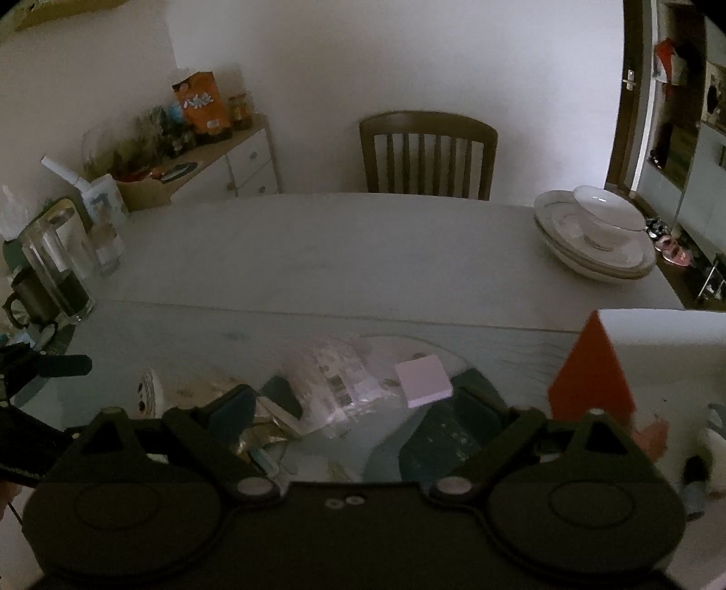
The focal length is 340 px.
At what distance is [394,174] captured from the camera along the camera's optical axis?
114.3 cm

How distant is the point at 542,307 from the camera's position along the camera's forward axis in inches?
14.10

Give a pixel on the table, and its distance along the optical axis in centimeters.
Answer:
(345, 254), 46.4 centimeters

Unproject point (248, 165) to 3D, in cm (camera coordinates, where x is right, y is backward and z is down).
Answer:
(-36.6, -104.3, -49.8)

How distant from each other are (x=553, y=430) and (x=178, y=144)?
1240mm

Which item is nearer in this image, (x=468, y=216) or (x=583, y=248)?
(x=583, y=248)

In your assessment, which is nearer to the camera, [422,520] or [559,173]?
[422,520]

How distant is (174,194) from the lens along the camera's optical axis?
0.714 meters

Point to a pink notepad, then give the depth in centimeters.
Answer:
[424,375], 30.3 centimeters

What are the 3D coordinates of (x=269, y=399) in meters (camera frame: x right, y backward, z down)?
(-0.083, -0.310, 0.084)

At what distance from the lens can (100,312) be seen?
0.438 meters

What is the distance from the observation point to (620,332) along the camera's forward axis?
0.696ft

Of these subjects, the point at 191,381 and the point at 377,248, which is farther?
the point at 377,248

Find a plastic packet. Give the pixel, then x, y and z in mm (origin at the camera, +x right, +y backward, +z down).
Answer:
(331, 377), at (-20, -272, 54)

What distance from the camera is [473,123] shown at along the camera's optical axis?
90.4cm

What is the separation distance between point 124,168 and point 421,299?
3.077ft

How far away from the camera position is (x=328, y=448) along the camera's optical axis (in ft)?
0.887

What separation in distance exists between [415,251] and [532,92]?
0.909 m

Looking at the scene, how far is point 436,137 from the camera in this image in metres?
1.017

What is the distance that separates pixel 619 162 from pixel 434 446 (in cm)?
322.1
